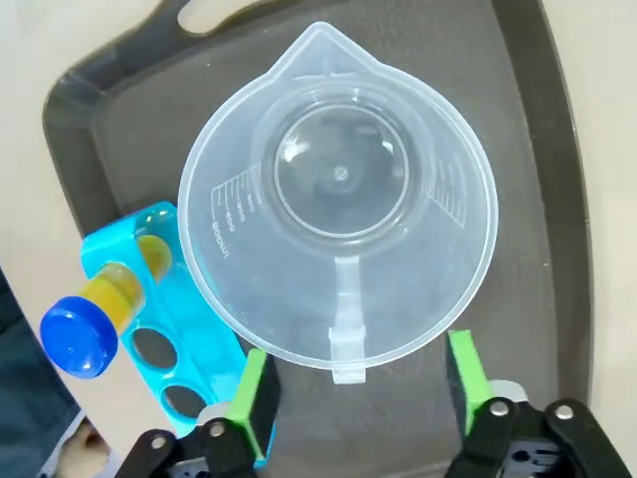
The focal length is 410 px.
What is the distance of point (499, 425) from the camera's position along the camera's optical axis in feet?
0.301

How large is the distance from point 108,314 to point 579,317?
0.879 ft

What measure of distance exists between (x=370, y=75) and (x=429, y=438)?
27.6 cm

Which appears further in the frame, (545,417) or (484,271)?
(484,271)

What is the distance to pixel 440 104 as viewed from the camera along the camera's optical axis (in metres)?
0.102

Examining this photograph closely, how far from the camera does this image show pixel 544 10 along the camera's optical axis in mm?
164

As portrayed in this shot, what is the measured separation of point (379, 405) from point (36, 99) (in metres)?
0.326

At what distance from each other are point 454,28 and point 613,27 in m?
0.117

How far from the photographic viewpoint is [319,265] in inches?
7.76

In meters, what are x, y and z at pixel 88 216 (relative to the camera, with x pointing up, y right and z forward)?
(0.014, -0.137, 0.216)

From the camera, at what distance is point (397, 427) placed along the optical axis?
28.0 centimetres

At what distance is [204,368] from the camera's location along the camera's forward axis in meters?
0.213

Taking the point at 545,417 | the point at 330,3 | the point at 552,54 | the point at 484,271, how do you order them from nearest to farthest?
1. the point at 545,417
2. the point at 484,271
3. the point at 552,54
4. the point at 330,3

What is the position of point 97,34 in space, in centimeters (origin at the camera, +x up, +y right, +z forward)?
(13.0, -14.0, 21.0)

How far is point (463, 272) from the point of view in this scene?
12.7 centimetres

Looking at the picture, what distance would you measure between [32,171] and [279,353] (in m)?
0.239

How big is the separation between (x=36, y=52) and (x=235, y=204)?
0.677ft

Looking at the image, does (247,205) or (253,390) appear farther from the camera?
(247,205)

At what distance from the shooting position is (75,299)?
0.141m

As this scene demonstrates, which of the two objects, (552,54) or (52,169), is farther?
(52,169)

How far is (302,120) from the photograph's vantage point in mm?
215

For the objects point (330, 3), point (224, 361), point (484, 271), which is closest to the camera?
point (484, 271)

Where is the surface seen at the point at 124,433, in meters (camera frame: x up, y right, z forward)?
(-0.175, -0.176, 0.311)
